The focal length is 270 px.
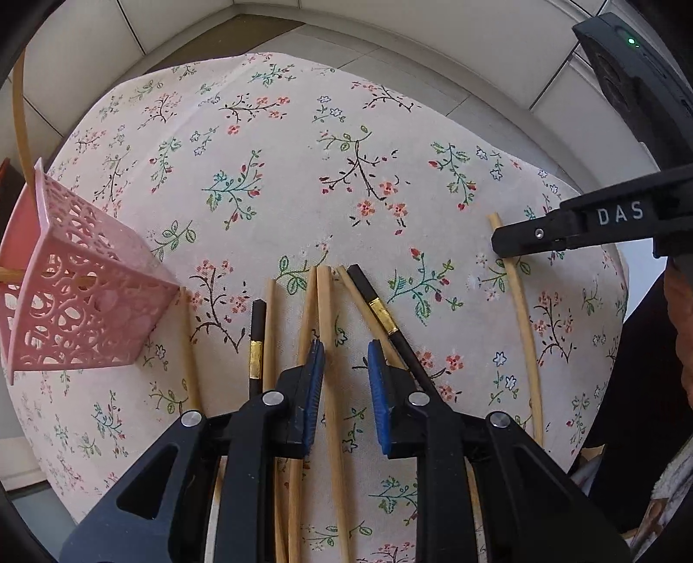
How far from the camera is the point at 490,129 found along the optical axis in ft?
1.606

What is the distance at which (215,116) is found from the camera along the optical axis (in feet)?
0.546

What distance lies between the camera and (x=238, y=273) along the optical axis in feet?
0.468

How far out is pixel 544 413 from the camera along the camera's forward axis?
13.0 cm

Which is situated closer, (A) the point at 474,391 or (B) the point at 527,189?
(A) the point at 474,391

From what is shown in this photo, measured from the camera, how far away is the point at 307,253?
0.478 ft

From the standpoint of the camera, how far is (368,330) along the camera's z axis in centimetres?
13.9

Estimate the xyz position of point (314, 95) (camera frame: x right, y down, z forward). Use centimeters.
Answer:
(-2.4, -14.6, 17.0)

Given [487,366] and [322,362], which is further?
[487,366]

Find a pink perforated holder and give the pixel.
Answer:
(82, 299)

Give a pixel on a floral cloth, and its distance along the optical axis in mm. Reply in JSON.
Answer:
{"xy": [303, 195], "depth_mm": 153}

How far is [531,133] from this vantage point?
1.544 ft

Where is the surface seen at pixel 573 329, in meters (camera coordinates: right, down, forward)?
(0.167, 0.034, 0.141)

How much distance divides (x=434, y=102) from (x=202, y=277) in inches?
24.47

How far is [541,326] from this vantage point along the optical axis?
141 mm

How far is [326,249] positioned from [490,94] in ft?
2.155

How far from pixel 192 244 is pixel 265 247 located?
50 millimetres

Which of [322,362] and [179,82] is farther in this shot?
[179,82]

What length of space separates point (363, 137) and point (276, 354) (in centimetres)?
14.8
